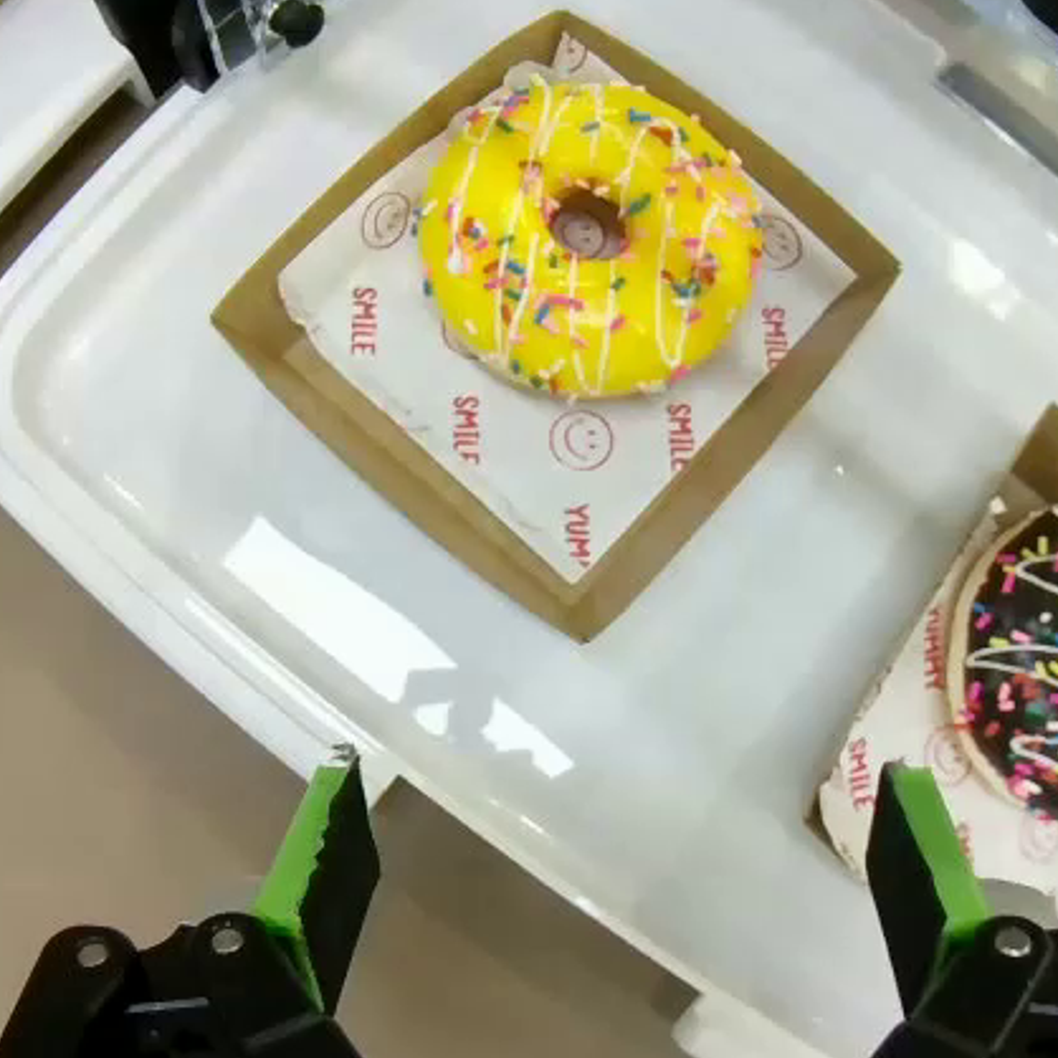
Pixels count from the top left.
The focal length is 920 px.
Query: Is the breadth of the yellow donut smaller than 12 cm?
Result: yes
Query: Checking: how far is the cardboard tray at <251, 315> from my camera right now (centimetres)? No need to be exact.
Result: 23 cm
